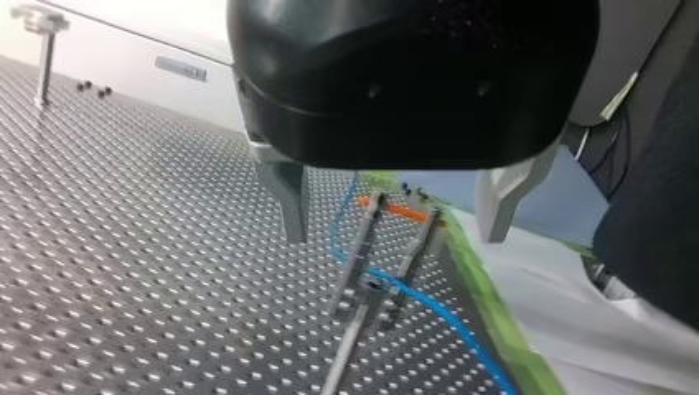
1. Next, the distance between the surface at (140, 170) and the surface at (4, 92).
233 millimetres
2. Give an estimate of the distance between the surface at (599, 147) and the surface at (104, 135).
1154 millimetres
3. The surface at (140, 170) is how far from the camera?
556 millimetres
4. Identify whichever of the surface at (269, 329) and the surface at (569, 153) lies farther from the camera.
The surface at (569, 153)
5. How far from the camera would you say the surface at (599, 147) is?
1290 millimetres
